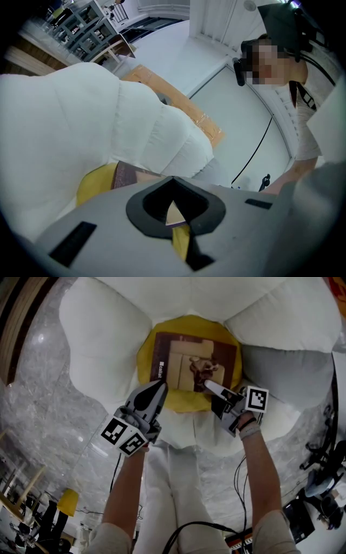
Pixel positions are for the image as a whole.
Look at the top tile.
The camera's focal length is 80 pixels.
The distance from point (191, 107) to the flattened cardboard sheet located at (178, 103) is 21.2 cm.
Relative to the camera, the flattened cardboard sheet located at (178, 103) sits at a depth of 114.9 cm.
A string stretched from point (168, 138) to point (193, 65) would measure 166.4 cm.
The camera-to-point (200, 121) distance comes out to 112.7 cm.
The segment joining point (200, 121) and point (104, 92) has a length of 113.4 cm.
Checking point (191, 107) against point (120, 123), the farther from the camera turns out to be point (191, 107).
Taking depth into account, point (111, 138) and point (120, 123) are 5.3 cm apart.
